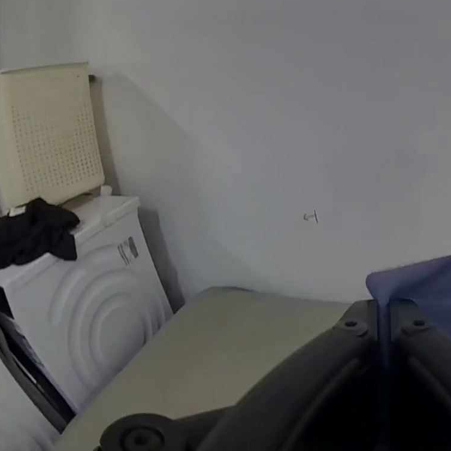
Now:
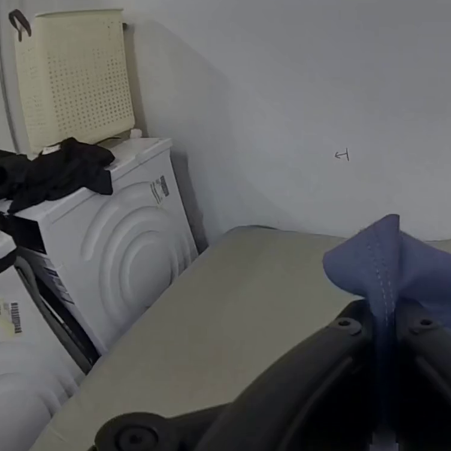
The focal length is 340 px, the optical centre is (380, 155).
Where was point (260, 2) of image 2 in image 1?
[219, 57]
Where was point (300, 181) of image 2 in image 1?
[269, 243]
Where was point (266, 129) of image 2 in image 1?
[232, 189]
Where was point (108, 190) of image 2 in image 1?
[72, 256]
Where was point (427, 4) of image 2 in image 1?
[392, 53]
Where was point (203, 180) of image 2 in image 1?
[175, 238]
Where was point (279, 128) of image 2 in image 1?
[245, 188]
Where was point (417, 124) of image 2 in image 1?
[387, 183]
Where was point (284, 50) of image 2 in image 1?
[245, 107]
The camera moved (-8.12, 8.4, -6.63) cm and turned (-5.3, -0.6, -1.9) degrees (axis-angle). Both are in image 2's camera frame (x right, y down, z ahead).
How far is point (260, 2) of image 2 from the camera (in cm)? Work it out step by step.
In image 1: (219, 57)
Lens distortion: too large to triangulate
Estimated depth ≈ 94.3 cm
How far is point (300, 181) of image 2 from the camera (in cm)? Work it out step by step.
In image 1: (269, 243)
Lens distortion: too large to triangulate
Estimated depth ≈ 112.3 cm
